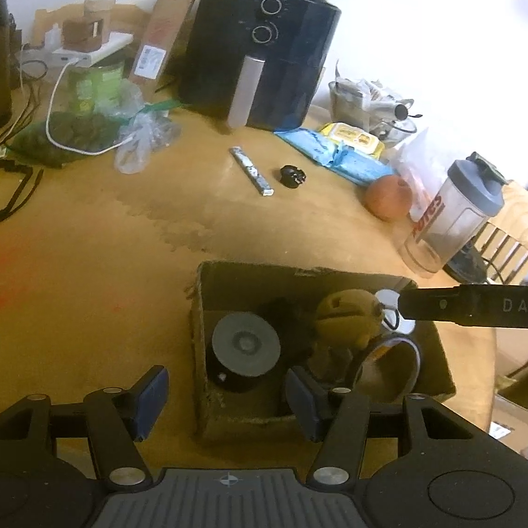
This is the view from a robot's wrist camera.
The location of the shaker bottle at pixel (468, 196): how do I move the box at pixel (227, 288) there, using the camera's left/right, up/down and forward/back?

right by 29.9 cm; up by 11.6 cm; forward by 3.1 cm

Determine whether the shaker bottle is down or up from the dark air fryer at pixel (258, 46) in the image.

down

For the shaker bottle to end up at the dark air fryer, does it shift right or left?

left

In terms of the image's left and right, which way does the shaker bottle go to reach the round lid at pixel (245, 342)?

left

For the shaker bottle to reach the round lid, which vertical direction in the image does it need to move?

down

